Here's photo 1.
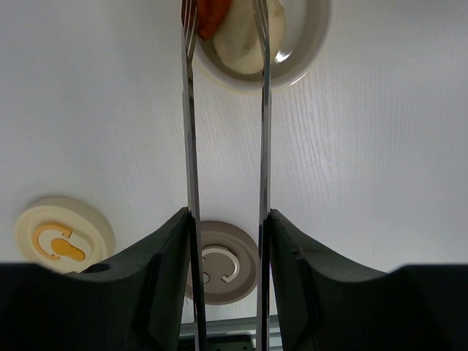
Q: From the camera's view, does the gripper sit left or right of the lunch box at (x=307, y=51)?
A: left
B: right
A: A: left
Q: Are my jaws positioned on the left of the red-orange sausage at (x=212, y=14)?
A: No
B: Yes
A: A: No
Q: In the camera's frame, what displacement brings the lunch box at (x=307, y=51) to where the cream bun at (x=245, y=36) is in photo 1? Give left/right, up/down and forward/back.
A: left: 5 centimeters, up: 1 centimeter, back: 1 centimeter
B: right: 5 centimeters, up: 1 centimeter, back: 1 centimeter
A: A: left: 5 centimeters, up: 1 centimeter, back: 1 centimeter
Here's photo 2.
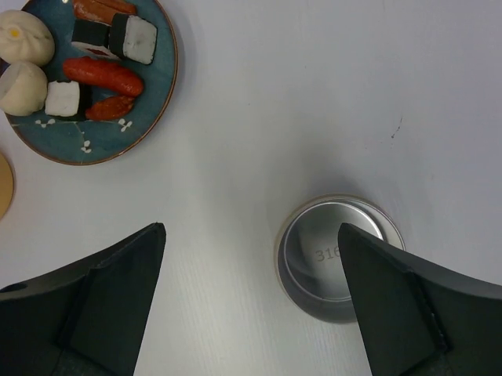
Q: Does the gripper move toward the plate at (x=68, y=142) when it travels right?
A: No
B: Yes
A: A: No
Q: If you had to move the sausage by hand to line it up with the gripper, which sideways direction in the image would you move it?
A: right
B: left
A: A: right
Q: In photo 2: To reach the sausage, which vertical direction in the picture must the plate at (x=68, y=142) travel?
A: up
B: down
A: A: up
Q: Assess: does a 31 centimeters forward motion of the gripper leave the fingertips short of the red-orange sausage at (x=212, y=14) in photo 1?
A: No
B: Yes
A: A: No
